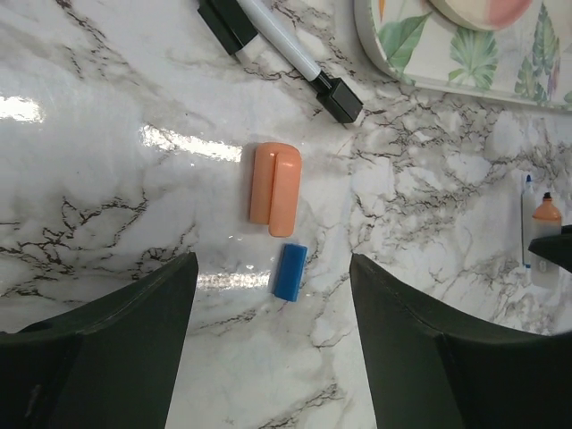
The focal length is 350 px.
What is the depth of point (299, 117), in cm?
18.9
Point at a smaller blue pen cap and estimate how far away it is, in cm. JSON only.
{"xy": [289, 271], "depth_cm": 18.9}
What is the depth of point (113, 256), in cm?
14.3
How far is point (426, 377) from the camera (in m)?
0.071
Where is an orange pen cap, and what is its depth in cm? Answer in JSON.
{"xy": [274, 189], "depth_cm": 16.5}
